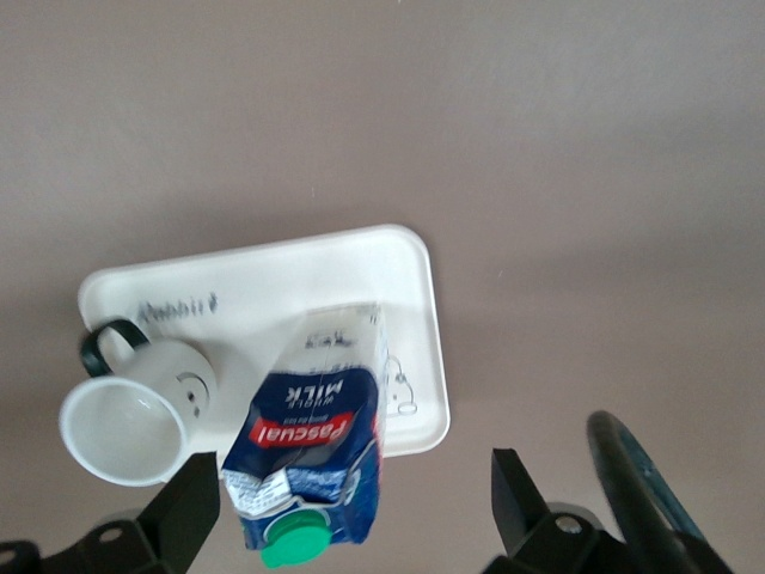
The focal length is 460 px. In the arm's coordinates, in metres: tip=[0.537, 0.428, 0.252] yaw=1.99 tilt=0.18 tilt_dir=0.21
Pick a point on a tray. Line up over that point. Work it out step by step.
Tray: pixel (234, 301)
Spot straight below the gripper: (380, 277)
Offset right in the picture ≈ -0.126 m
Offset up in the picture ≈ -0.022 m
Picture right, in the arm's axes = (cos(yaw), sin(yaw)) = (cos(1.99), sin(1.99)) = (-0.407, 0.913)
Picture up, in the arm's axes = (-sin(yaw), cos(yaw)) = (-0.913, -0.407)
Move = offset right · picture right + offset up · picture up = -0.126 · (-0.407, 0.913) + (-0.022) · (-0.913, -0.407) = (0.071, -0.106) m
New position = tip + move = (0.537, 0.428) + (0.071, -0.106) = (0.608, 0.322) m
Distance to move = √(0.071² + (-0.106)²) = 0.128 m
Already lined up (within 0.02 m)? 0.128 ≥ 0.02, so no
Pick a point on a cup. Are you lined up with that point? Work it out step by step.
Cup: pixel (128, 421)
Spot straight below the gripper: (380, 277)
Offset right in the picture ≈ -0.205 m
Offset up in the picture ≈ -0.107 m
Picture right, in the arm's axes = (cos(yaw), sin(yaw)) = (cos(1.99), sin(1.99)) = (-0.407, 0.913)
Picture up, in the arm's axes = (-sin(yaw), cos(yaw)) = (-0.913, -0.407)
Move = offset right · picture right + offset up · picture up = -0.205 · (-0.407, 0.913) + (-0.107) · (-0.913, -0.407) = (0.181, -0.144) m
New position = tip + move = (0.537, 0.428) + (0.181, -0.144) = (0.718, 0.284) m
Distance to move = √(0.181² + (-0.144)²) = 0.231 m
Lined up (within 0.02 m)? 0.231 ≥ 0.02, so no
